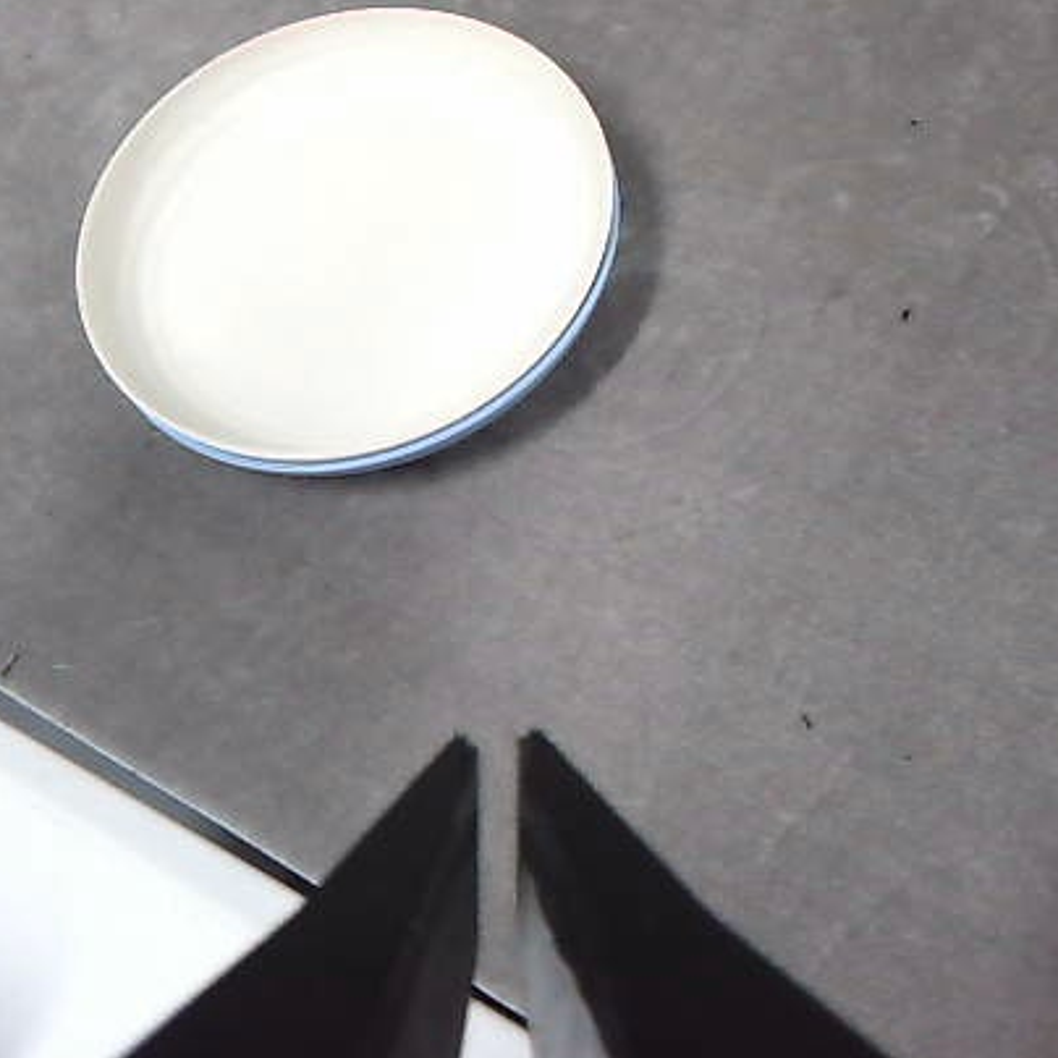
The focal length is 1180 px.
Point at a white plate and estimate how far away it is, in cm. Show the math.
Position in the image: (352, 234)
Edge pixels: (105, 363), (595, 118)
Apparent span = sqrt((595 - 105)**2 + (363 - 118)**2) = 548 px
True span ~ 20.1 cm
Depth = focal length * true span / apparent span = 1180 * 20.1 / 548 = 43.3 cm
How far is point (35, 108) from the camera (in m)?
0.555
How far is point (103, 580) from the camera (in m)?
0.420
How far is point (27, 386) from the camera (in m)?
0.474
